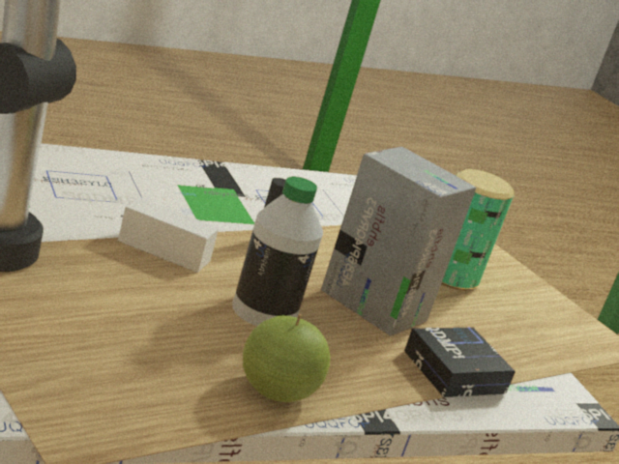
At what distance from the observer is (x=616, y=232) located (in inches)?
131.06

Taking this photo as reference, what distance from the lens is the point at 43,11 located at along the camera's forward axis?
0.895 metres

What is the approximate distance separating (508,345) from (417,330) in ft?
0.437

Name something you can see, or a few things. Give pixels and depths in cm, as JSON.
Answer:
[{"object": "bottle", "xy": [280, 255], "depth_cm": 98.6}, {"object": "can", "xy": [478, 229], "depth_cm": 117.0}]

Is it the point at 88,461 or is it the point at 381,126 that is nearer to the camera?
the point at 88,461

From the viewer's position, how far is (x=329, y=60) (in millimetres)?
4125

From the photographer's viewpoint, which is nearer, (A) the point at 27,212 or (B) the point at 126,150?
(A) the point at 27,212

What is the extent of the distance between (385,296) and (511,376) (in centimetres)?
14.4

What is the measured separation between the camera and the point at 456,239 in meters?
1.075

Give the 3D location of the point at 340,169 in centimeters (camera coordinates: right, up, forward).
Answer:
(9.2, 18.3, 317.3)

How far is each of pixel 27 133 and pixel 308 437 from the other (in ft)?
1.165

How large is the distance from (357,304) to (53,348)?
0.324 m

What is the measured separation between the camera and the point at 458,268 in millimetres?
1190

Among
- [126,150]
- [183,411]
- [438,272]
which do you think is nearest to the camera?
[183,411]

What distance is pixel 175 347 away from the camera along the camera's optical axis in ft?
3.112

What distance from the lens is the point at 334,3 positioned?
400.6 cm

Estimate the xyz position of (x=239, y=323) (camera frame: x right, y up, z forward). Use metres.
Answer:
(-0.066, -0.086, 1.014)

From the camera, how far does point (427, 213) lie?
3.336 feet
